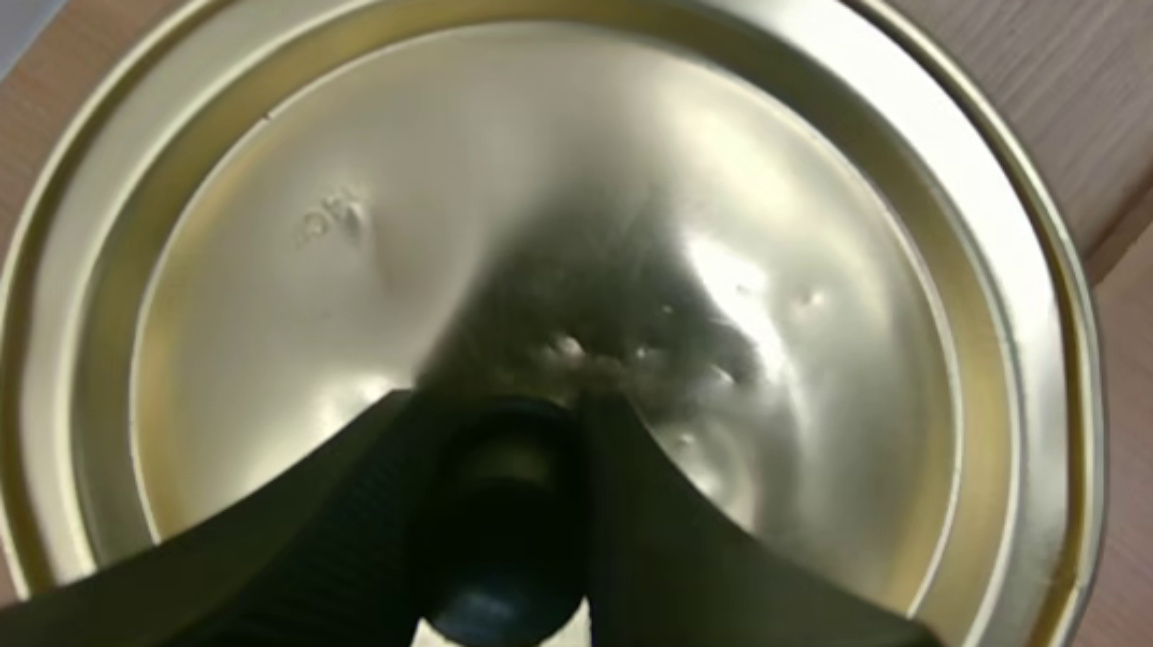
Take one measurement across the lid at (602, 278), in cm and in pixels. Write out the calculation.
Real size ≈ 16.3 cm
Edge pixels: (31, 201), (1096, 346)
Size in pixels = √((1096 − 31)² + (346 − 201)²) = 1075 px
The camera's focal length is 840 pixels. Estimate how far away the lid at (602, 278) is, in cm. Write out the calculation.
Depth = focal length × real size ÷ size in pixels = 840 × 16.3 ÷ 1075 = 12.7 cm
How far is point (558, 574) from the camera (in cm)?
10.9
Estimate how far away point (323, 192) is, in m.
0.132
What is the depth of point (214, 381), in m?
0.135
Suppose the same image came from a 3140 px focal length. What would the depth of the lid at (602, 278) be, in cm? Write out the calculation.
Depth = focal length × real size ÷ size in pixels = 3140 × 16.3 ÷ 1075 = 47.6 cm
